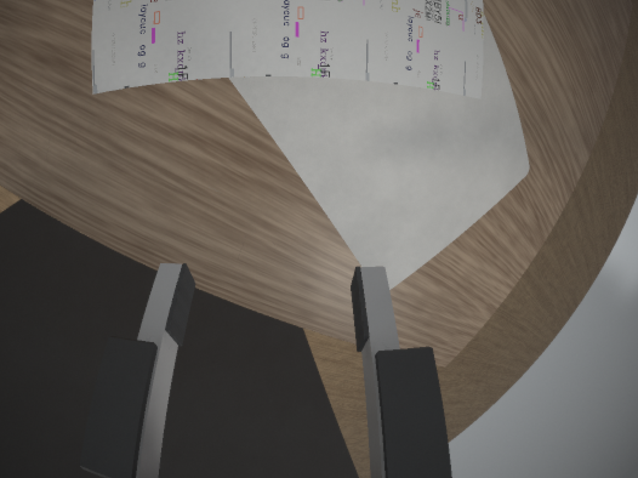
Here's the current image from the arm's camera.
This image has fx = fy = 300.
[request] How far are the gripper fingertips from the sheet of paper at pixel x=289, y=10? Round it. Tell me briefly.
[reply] Around 16 cm, I'd say.
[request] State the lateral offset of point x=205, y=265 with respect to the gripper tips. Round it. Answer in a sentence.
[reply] That's 6 cm left.
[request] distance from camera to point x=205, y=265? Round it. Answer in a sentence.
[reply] I'd say 22 cm.
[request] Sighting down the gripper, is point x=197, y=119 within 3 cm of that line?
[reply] Nope
